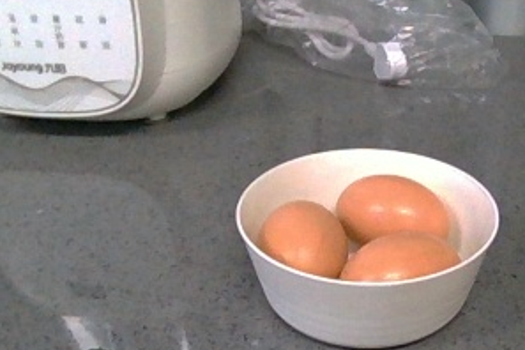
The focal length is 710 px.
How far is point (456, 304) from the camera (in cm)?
31.0
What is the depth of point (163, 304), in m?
0.34
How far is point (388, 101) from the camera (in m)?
0.56
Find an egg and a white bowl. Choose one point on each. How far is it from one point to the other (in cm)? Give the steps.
Egg: pixel (301, 234), depth ≈ 31.4 cm
White bowl: pixel (343, 313), depth ≈ 28.6 cm
Difference in the image plane ≈ 3.7 cm
Depth difference = 31.4 - 28.6 = 2.8 cm
Total distance = √(difference in the image plane² + depth difference²) = √(3.7² + 2.8²) = 4.6 cm
